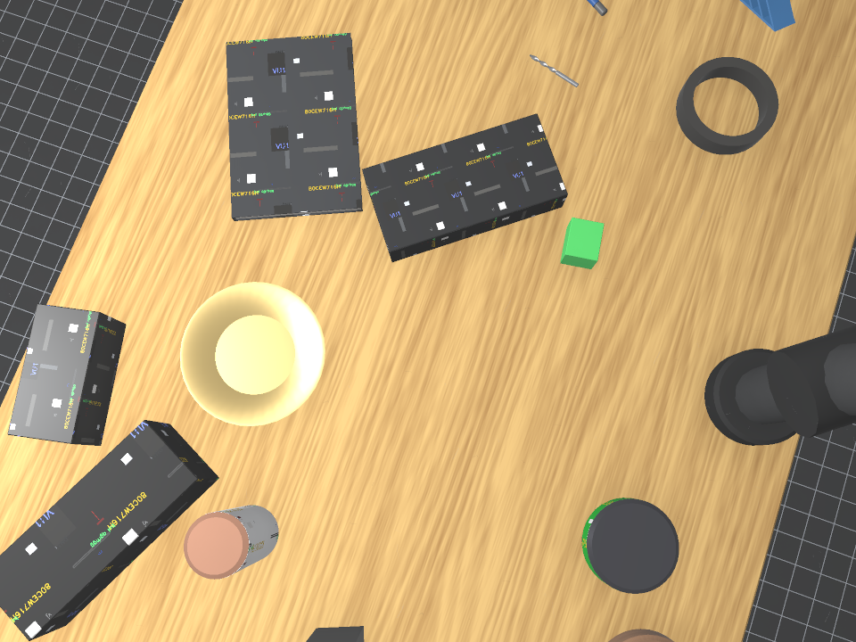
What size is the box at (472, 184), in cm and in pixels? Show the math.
Real size ≈ 18.6 cm
Opposite edges: (376, 216), (554, 158)
Size in pixels = √((554 − 376)² + (216 − 158)²) = 187 px
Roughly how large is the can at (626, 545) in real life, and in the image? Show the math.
Real size ≈ 8.8 cm
Opposite edges: (582, 545), (679, 545)
Size in pixels = 679 − 582 = 97 px
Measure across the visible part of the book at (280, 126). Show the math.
Real size ≈ 13.3 cm
Opposite edges: (229, 130), (357, 122)
Size in pixels = √((357 − 229)² + (130 − 122)²) = 128 px
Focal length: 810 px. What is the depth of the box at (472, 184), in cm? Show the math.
Distance = focal length × real size ÷ size in pixels = 810 × 18.6 ÷ 187 = 80.6 cm
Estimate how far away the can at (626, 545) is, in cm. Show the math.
Distance = focal length × real size ÷ size in pixels = 810 × 8.8 ÷ 97 = 73.5 cm
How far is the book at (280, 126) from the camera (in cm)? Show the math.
Distance = focal length × real size ÷ size in pixels = 810 × 13.3 ÷ 128 = 84.2 cm
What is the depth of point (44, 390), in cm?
74.9
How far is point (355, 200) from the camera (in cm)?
83.4
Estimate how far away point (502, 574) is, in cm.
77.8
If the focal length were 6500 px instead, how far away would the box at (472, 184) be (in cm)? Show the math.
Distance = focal length × real size ÷ size in pixels = 6500 × 18.6 ÷ 187 = 646.5 cm
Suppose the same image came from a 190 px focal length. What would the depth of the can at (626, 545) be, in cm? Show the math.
Distance = focal length × real size ÷ size in pixels = 190 × 8.8 ÷ 97 = 17.2 cm
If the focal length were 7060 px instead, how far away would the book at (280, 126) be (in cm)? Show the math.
Distance = focal length × real size ÷ size in pixels = 7060 × 13.3 ÷ 128 = 733.6 cm
